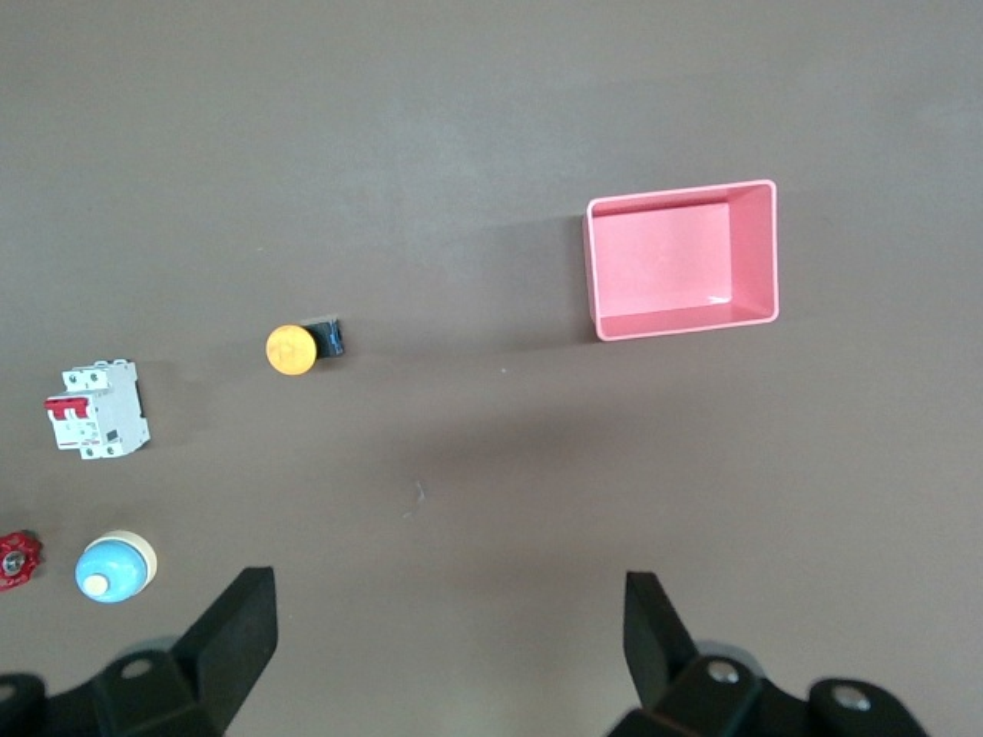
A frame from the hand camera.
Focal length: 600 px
To be in line with the yellow button, the fingertips should slide 5.5 inches left.
In the camera picture, the vertical way to aim at the pink tray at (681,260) is up.
The approach depth from the fingertips to the yellow button is about 11.5 inches.
In the tool frame, the up-or-down offset from the tool line to the yellow button is 1.6 inches up.
To be in line with the pink tray, the fingertips should slide 7.0 inches right.
